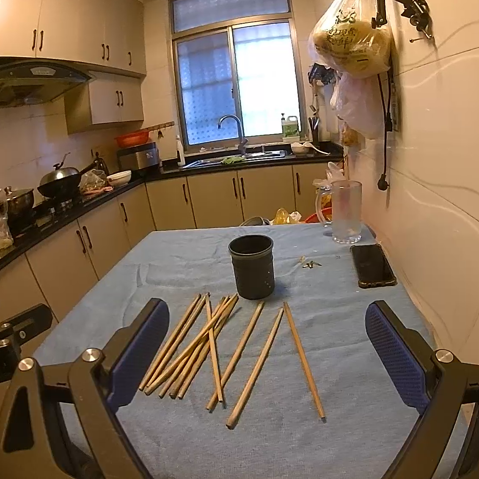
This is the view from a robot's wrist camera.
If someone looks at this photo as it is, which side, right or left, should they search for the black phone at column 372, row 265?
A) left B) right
B

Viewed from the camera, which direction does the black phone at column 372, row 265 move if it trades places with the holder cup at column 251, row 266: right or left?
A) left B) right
A

